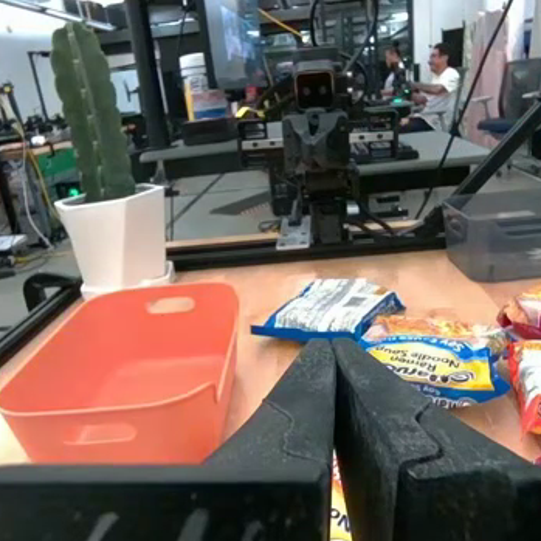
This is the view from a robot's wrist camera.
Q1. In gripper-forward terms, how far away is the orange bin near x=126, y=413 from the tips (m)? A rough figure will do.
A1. 0.15 m

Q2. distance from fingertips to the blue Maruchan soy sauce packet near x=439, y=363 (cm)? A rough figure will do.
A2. 30 cm

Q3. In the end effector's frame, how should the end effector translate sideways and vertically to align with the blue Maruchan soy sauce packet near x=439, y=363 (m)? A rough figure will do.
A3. 0.10 m right; 0.14 m down

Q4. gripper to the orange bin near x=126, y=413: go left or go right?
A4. Left

